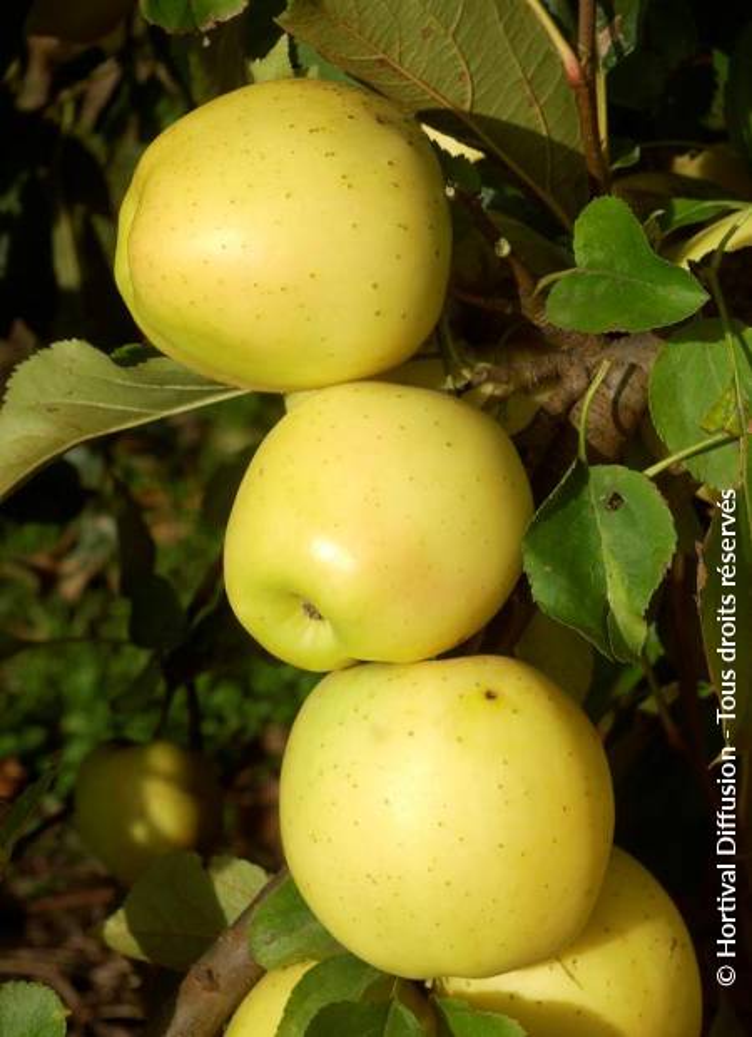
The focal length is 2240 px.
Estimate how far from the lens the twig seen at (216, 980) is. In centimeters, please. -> The camera sees the twig seen at (216, 980) at a depth of 56 cm.
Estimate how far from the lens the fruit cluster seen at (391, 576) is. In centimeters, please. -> The camera sees the fruit cluster seen at (391, 576) at a depth of 48 cm.
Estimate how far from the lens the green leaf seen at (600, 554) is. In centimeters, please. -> The camera sees the green leaf seen at (600, 554) at a depth of 49 cm.
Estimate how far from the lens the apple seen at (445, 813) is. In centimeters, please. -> The camera sees the apple seen at (445, 813) at a depth of 48 cm.
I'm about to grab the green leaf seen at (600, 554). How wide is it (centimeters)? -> A grasp on the green leaf seen at (600, 554) requires a jaw opening of about 3 cm.
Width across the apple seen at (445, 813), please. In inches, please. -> To grasp the apple seen at (445, 813), the gripper must open about 3 in.
